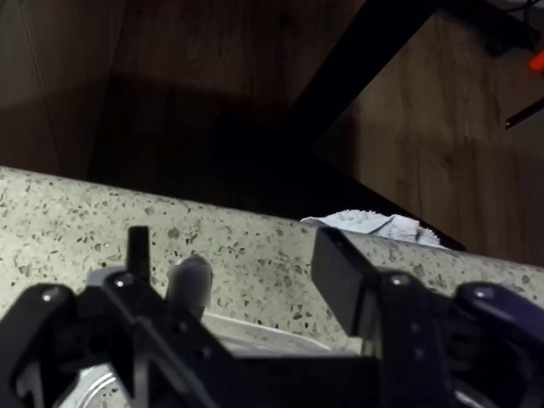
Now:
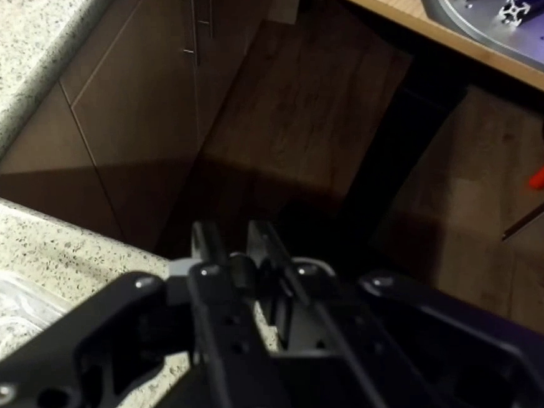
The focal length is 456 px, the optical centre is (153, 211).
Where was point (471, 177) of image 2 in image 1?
hidden
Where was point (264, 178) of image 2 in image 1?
[184, 92]
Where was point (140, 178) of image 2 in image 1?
[77, 107]
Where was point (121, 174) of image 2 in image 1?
[64, 104]
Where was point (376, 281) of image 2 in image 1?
on the gripper
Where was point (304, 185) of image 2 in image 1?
[226, 96]
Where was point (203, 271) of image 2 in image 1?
on the gripper
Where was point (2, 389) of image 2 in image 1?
on the gripper
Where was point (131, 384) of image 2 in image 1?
on the gripper
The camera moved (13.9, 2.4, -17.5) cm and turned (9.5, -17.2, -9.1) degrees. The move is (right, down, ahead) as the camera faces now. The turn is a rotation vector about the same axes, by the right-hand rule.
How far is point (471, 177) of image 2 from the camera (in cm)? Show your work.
Same point in image 1: hidden, so can't triangulate
Estimated depth ≈ 124.9 cm
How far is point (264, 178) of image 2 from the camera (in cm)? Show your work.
Same point in image 1: (184, 92)
Lens distortion: small
Corrected for the turn = (184, 92) rotated by (-9.5, 17.2, 9.1) degrees = (339, 182)
Shift in x = 339 - 264 = 75 px
Pixels from centre = 339 - 153 = 186 px
Depth = (focal length · move right - pixels from centre · move ahead) / shift = (456 · 13.9 - 186 · (-17.5)) / 75 = (6338.4 - (-3255)) / 75 = 9593.4 / 75 = 127.9 cm
